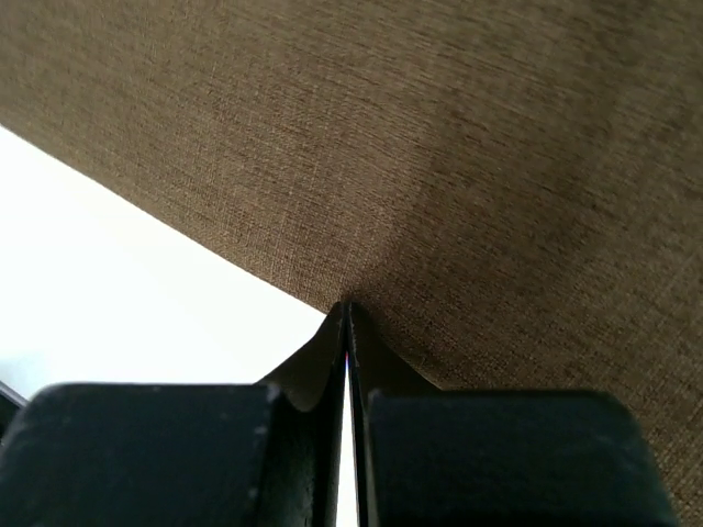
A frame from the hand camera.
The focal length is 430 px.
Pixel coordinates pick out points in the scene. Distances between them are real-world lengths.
The straight-line distance between the spot at pixel column 508, row 215 and the spot at pixel column 289, row 124 is 7cm.
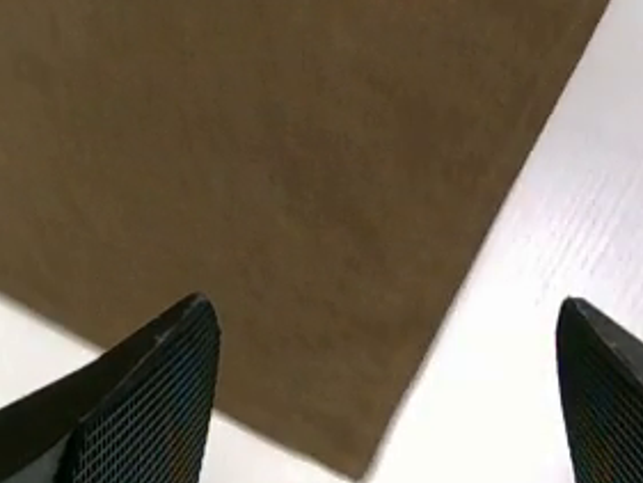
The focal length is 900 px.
The straight-line distance between the spot at pixel column 62, row 227 and the spot at pixel column 486, row 138 is 16cm.
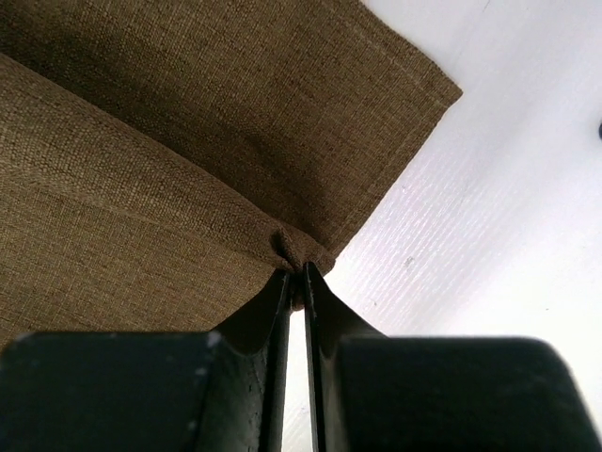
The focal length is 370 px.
The straight-line distance between the spot at pixel column 190, row 318 and the spot at pixel column 189, row 209 is 8cm.
